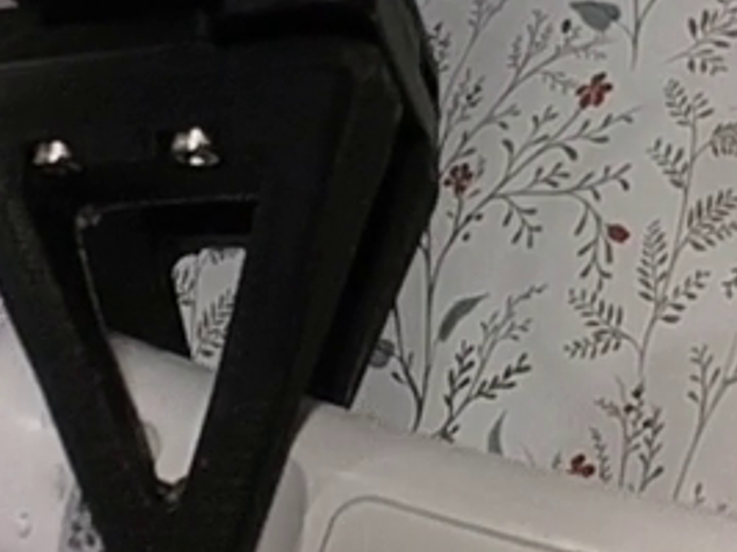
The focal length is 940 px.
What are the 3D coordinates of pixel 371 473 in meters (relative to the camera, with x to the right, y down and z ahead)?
(0.000, 0.027, 0.128)

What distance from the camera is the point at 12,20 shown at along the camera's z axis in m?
0.127

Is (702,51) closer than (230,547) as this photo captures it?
No

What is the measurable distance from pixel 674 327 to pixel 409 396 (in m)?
0.119

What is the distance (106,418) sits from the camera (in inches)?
5.02

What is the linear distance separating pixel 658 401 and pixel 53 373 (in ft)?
0.838

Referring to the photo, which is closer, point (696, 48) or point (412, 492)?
point (412, 492)

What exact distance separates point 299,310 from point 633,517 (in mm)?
52

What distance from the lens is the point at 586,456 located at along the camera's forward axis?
0.341 m

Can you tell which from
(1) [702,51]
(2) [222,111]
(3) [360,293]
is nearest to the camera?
(2) [222,111]

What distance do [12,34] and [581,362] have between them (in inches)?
10.94

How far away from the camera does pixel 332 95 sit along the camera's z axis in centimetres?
11.6

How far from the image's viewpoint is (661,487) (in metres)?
0.318

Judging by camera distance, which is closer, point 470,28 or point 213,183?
point 213,183

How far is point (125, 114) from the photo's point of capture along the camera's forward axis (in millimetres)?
122

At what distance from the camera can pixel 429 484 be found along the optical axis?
12.6 cm

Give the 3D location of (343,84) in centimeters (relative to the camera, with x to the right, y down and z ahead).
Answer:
(-0.3, -2.4, 11.6)

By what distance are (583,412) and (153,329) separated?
0.225 m

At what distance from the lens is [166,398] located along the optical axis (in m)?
0.136

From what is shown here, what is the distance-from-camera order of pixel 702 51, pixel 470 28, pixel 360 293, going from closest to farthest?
pixel 360 293 → pixel 702 51 → pixel 470 28

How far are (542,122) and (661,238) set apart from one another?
95mm

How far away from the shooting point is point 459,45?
490 mm

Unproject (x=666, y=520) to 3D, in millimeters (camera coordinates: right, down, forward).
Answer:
(39, 34, 121)
